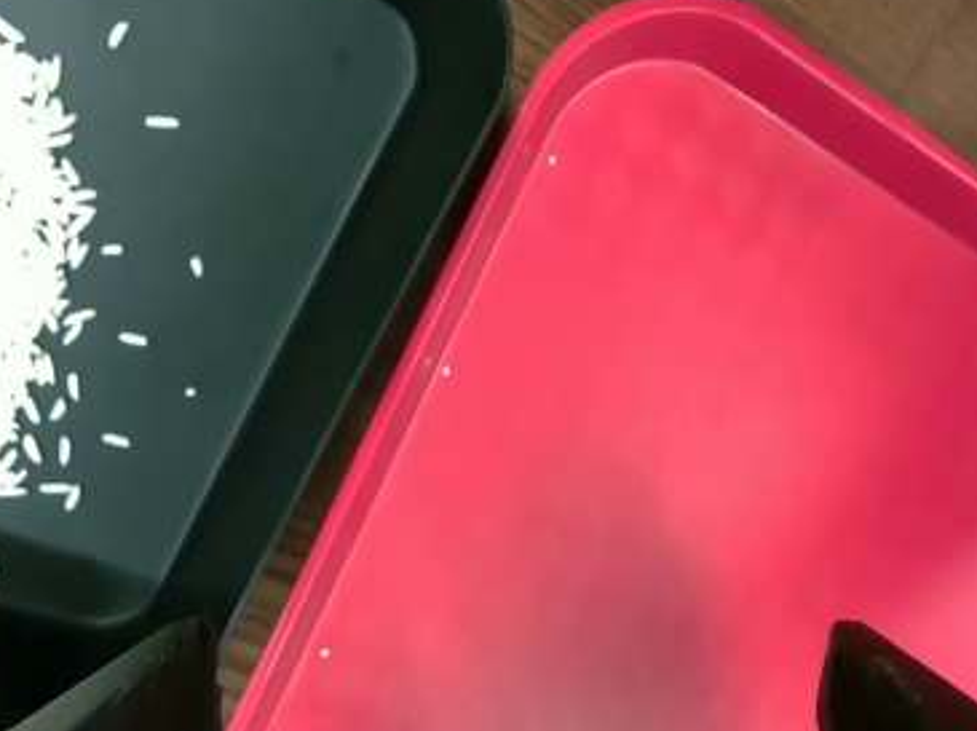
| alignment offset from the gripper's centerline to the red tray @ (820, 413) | 0.09 meters right / 0.06 meters down |
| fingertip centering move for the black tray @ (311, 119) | 0.05 meters left / 0.03 meters up |
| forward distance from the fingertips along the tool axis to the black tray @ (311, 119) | 0.13 meters |
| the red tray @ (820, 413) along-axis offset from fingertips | 0.16 meters |
